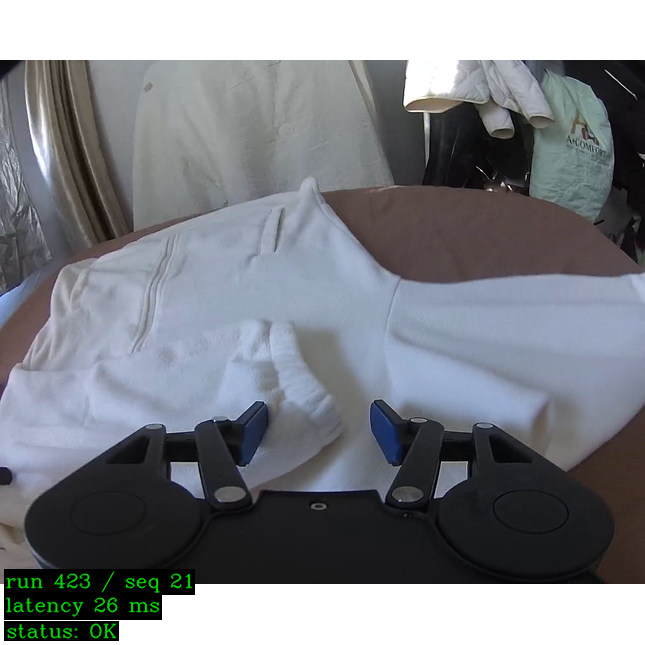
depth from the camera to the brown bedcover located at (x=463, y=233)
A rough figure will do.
36cm
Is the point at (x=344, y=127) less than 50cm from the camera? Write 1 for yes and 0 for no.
0
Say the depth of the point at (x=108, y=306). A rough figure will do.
31cm
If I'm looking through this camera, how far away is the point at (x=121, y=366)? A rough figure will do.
22cm
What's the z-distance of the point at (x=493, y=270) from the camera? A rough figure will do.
29cm
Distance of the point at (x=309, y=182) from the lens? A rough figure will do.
50cm
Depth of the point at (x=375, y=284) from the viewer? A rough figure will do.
27cm
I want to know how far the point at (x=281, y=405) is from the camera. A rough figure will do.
14cm
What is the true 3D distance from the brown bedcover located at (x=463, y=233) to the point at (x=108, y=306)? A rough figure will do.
47cm
